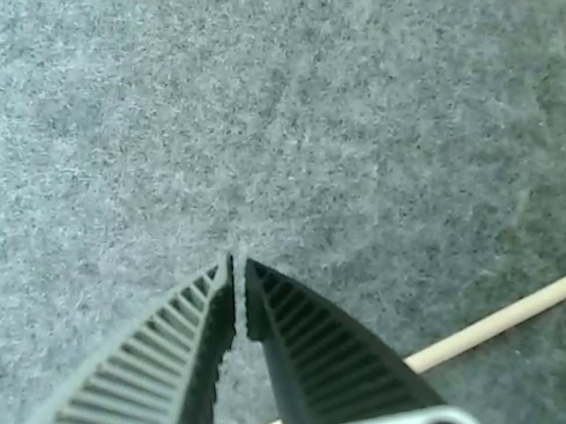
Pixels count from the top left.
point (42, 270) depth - 6.7in.
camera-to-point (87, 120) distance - 6.7in.
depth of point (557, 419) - 6.6in.
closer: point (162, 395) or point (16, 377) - Point (162, 395).
